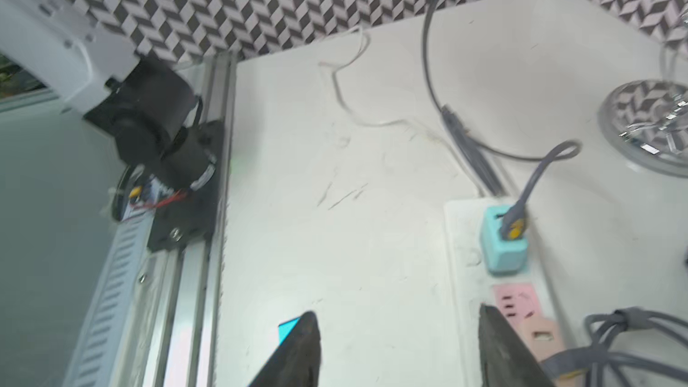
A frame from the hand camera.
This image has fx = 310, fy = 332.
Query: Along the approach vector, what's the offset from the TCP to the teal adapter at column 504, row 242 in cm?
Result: 12.8
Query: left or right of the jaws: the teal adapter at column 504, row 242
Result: right
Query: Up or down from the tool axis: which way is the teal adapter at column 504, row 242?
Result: down
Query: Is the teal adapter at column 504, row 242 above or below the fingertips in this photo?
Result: above
